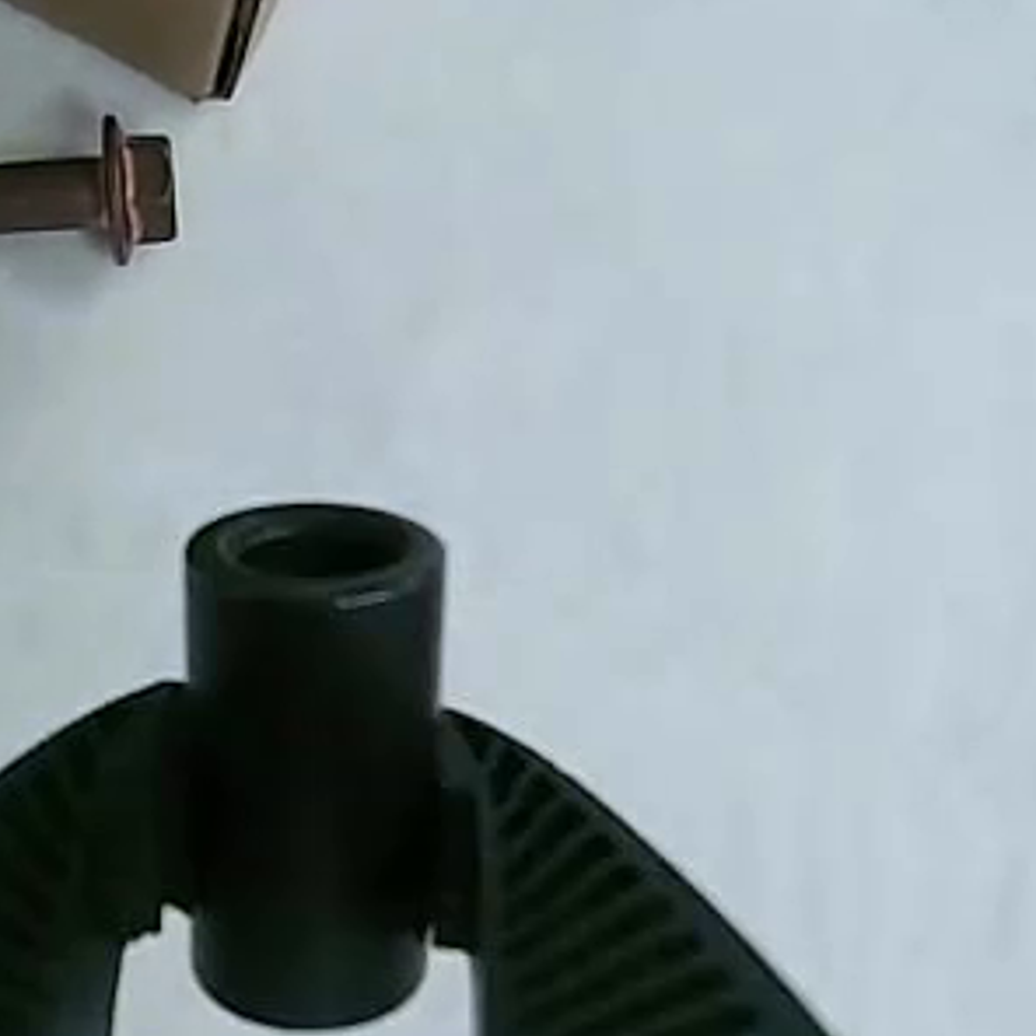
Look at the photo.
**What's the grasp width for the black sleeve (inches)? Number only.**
0.8

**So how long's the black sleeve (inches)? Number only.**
1.7

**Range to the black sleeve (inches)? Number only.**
4.7

